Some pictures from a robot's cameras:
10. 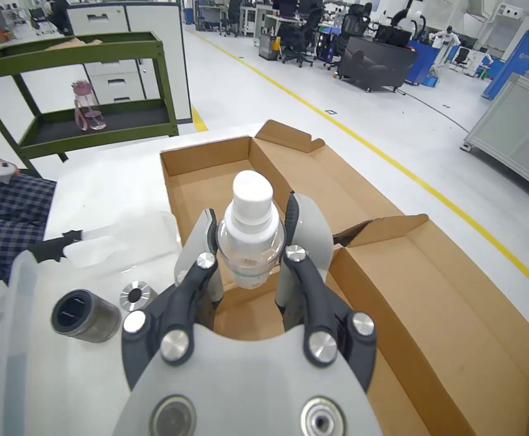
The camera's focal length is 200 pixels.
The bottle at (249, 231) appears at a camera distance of 0.09 m.
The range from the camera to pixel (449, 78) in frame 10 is 4.68 m.
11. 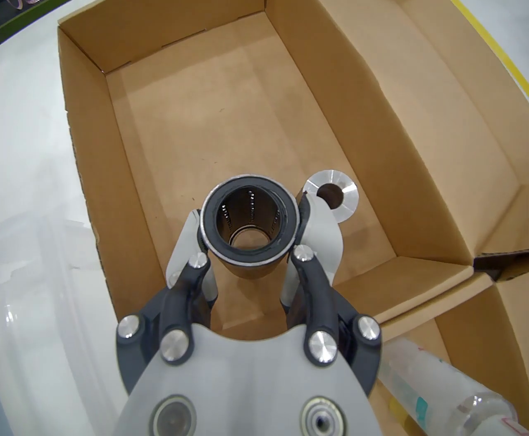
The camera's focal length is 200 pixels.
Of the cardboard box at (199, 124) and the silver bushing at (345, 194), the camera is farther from the cardboard box.
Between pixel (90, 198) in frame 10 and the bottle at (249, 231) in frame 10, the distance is 0.48 m.
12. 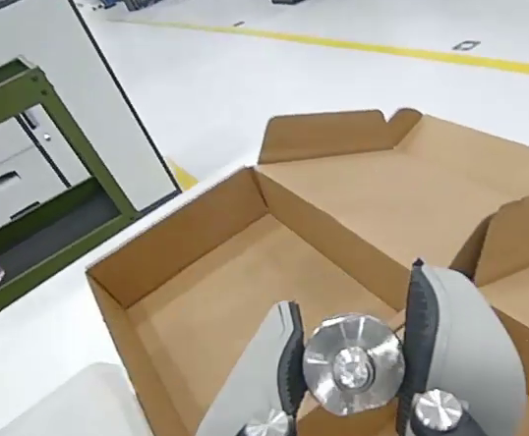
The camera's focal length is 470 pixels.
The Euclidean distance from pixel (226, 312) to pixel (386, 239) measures 0.19 m.
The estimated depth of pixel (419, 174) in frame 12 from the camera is 0.53 m.
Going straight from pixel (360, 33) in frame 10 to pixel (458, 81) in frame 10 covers 3.66 m.
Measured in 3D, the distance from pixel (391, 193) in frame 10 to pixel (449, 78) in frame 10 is 6.35 m.
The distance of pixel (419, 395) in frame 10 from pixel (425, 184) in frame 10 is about 1.85 m.
